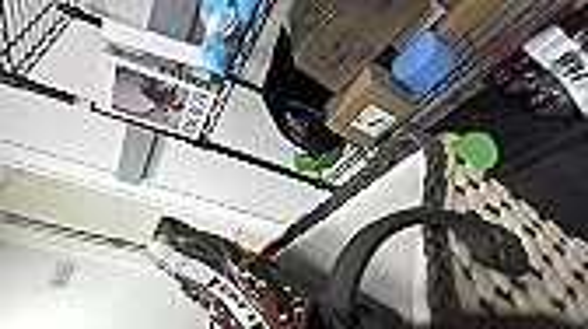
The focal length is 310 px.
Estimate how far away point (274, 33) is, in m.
0.989
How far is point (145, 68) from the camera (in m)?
0.701
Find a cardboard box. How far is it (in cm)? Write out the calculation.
Pixel: (372, 106)
Endpoints: (341, 134), (396, 85)
Size in pixels = sqrt((396 - 341)**2 + (134 - 85)**2) = 74 px
Physical size ~ 17.3 cm
Distance from the camera = focal length * physical size / size in pixels = 310 * 17.3 / 74 = 72.5 cm
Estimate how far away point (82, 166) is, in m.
1.608
